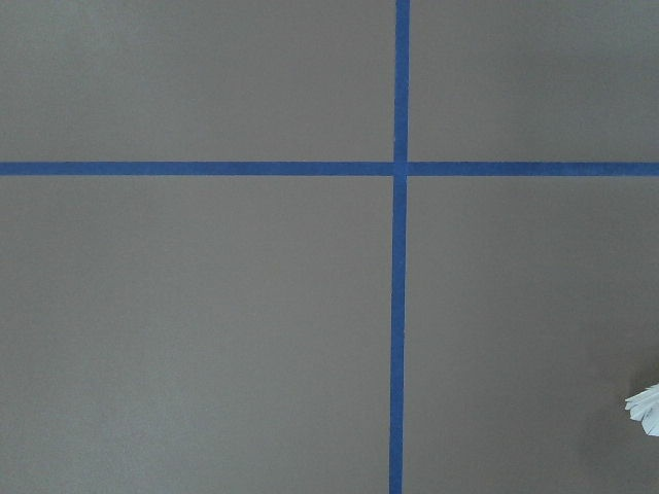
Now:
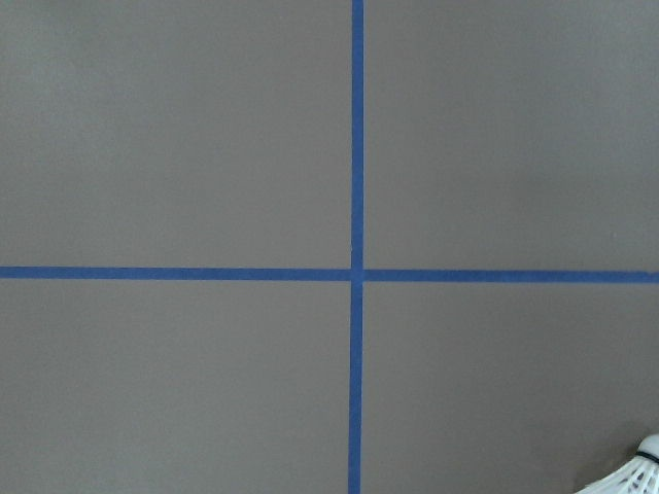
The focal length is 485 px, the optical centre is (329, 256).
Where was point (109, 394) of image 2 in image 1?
[131, 300]
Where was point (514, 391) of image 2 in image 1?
[570, 295]
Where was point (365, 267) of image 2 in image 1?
[409, 160]
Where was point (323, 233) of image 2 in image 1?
[363, 120]
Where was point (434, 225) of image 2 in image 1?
[489, 111]
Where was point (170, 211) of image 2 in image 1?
[188, 97]
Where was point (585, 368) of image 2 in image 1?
[650, 271]
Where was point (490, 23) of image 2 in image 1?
out of view
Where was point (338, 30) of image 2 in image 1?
out of view
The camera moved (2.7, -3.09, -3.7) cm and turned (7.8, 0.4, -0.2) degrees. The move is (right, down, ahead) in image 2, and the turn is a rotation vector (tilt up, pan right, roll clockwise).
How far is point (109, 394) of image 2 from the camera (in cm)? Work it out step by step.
Same point in image 1: (131, 300)
Lens distortion: small
Corrected for the turn = (131, 300) rotated by (-7.8, -0.4, 0.2) degrees = (122, 367)
Disparity in y = 367 - 394 = -27 px
Pixels from centre = 367 - 256 = 111 px
Depth = (focal length · move down - pixels from centre · move ahead) / disparity = (485 · (-3.09) - 111 · (-3.7)) / (-27) = (-1498.65 - (-410.7)) / (-27) = -1087.95 / (-27) = 40.3 cm
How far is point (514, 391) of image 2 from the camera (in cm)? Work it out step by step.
Same point in image 1: (570, 295)
Lens distortion: small
Corrected for the turn = (570, 295) rotated by (-7.8, -0.4, 0.2) degrees = (570, 363)
Disparity in x = 570 - 514 = 56 px
Pixels from centre = 570 - 329 = 241 px
Depth = (focal length · move right - pixels from centre · move ahead) / disparity = (485 · 2.7 - 241 · (-3.7)) / 56 = (1309.5 - (-891.7)) / 56 = 2201.2 / 56 = 39.3 cm
